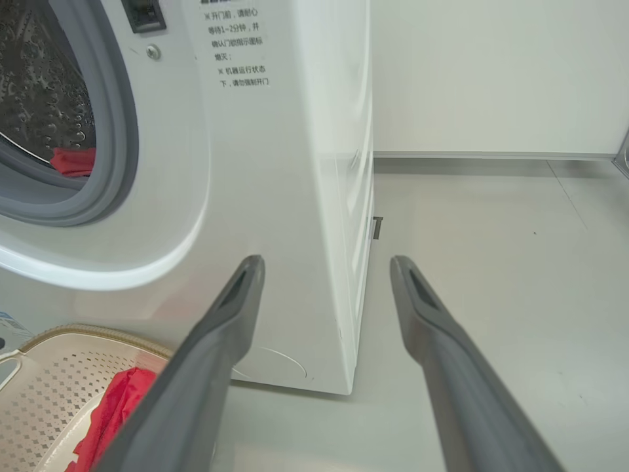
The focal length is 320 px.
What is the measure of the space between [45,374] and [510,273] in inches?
26.40

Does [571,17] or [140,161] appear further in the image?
[571,17]

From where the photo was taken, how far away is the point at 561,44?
576 mm

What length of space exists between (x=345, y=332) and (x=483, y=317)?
0.869ft

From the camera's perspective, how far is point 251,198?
0.21 metres

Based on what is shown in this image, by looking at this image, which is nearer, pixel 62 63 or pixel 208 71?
pixel 208 71

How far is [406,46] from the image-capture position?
0.62m

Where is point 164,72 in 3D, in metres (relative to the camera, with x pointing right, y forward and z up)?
(-0.083, 0.184, 0.090)

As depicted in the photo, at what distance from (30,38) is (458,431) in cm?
64.2

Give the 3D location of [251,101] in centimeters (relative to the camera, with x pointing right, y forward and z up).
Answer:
(-3.3, 17.0, 6.8)

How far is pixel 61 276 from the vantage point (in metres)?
0.32

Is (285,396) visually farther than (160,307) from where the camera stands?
Yes

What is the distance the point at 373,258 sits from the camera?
584mm

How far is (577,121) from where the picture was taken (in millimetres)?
644

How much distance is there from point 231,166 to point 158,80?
0.06 meters

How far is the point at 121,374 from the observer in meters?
0.35

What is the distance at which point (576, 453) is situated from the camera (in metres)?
0.31
